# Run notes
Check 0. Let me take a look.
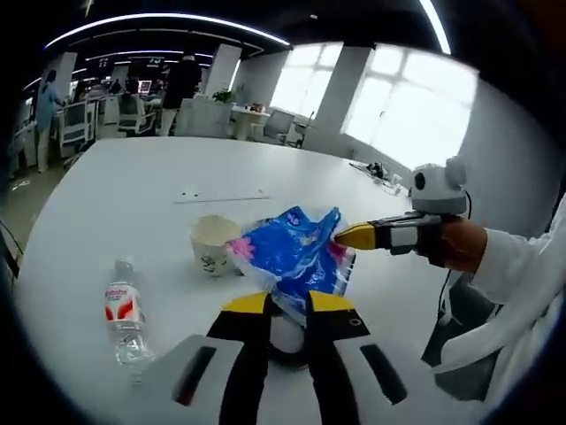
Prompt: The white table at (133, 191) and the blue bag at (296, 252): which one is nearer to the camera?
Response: The blue bag

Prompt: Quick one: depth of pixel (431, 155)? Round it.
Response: 6 feet

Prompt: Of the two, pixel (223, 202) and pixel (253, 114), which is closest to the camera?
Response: Pixel (223, 202)

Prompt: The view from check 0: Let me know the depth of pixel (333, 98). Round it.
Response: 9 feet

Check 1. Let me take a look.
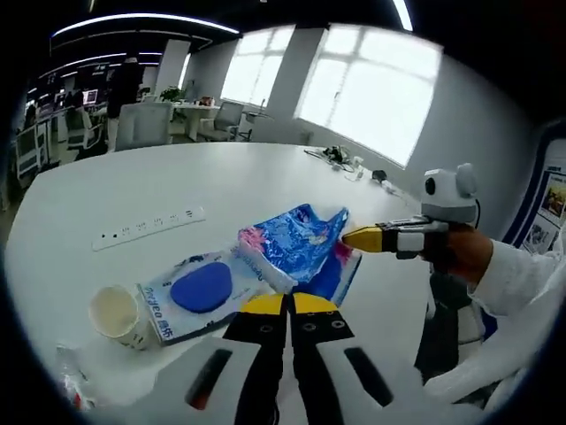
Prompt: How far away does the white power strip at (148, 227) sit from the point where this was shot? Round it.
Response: 1 foot

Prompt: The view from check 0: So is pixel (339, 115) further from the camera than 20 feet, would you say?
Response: No

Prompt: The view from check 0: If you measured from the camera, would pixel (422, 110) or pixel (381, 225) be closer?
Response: Pixel (381, 225)

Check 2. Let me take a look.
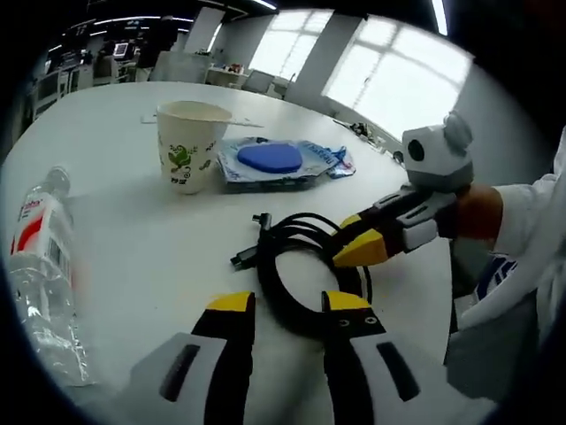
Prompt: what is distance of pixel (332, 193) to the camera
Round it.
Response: 1 foot

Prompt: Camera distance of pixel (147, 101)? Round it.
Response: 1 foot

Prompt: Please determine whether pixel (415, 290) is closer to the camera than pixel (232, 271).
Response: No

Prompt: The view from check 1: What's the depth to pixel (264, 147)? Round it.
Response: 4 feet

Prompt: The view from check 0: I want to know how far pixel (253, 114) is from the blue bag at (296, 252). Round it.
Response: 12 feet

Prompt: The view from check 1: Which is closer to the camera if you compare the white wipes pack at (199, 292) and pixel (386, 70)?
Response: The white wipes pack at (199, 292)

